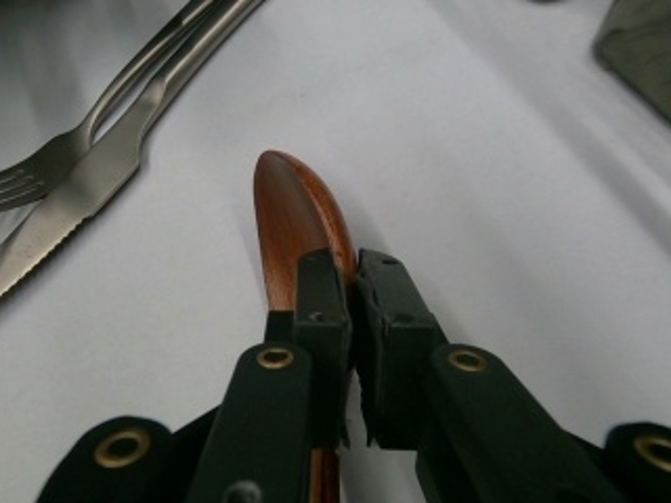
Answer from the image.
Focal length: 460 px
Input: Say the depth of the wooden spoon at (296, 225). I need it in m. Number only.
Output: 0.115
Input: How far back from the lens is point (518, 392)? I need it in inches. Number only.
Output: 2.5
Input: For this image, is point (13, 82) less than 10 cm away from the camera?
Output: No.
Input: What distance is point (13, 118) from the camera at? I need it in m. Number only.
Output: 0.178
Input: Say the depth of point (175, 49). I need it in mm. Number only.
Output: 183
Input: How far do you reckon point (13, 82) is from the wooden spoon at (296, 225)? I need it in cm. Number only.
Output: 16.3
